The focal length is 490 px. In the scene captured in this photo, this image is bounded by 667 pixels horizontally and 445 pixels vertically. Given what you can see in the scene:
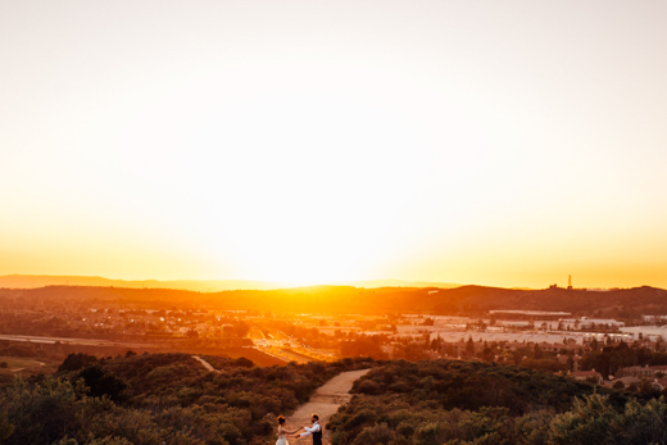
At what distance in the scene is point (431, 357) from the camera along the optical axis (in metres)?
78.0

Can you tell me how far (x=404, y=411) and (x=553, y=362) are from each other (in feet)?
186

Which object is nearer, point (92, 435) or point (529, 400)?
point (92, 435)

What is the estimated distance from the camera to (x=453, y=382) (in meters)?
27.0

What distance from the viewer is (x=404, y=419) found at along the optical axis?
15.8 metres

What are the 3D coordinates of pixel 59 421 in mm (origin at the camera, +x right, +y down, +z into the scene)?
(-4746, 3469, 8041)

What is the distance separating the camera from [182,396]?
23.1 metres

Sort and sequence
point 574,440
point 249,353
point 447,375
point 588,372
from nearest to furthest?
point 574,440, point 447,375, point 588,372, point 249,353

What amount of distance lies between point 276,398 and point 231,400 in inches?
149

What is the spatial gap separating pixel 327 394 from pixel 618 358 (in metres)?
49.5

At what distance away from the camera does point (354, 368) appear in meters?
44.8

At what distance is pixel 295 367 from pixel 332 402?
39.3 ft

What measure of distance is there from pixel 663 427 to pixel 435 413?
457 inches

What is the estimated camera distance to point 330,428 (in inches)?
794

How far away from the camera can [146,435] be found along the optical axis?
896cm

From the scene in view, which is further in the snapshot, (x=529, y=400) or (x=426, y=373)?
(x=426, y=373)

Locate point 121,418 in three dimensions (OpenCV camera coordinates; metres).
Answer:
(-4.25, 3.95, 9.38)

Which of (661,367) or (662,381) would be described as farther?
(661,367)

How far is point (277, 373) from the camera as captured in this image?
3372cm

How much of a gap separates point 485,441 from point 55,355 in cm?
7137

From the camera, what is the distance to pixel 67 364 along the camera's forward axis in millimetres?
40002

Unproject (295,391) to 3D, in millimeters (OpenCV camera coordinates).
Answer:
(-2276, 10159, 28715)

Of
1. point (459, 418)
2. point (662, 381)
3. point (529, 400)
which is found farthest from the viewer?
point (662, 381)
